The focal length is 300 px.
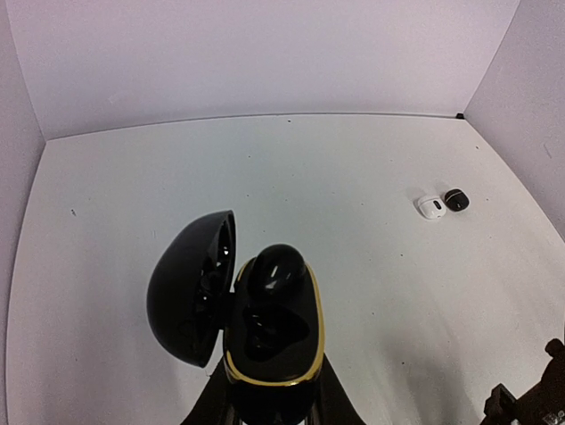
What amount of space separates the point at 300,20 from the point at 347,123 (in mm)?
247

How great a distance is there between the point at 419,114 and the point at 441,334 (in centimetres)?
63.5

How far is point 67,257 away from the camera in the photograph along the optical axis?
330mm

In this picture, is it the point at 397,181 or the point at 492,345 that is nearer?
the point at 492,345

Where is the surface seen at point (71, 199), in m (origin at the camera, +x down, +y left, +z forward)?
(-0.019, 0.322, 0.387)

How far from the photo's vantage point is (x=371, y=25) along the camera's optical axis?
1.699 ft

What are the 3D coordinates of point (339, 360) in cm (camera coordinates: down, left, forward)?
(17.0, -6.6, 31.9)

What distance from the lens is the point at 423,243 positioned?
45.5 cm

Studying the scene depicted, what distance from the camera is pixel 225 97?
56.0cm

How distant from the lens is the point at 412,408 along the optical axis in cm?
28.9

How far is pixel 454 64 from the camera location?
66.3cm

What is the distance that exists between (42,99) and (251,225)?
44.9 centimetres

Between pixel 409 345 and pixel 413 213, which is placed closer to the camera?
pixel 409 345

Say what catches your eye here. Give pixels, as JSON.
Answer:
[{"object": "black case", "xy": [270, 342]}, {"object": "lid", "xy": [190, 287]}]

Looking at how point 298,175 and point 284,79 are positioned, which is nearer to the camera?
point 298,175

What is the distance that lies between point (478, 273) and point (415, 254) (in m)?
0.13

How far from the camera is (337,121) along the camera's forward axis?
24.85 inches

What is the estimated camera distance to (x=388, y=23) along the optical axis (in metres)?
0.52
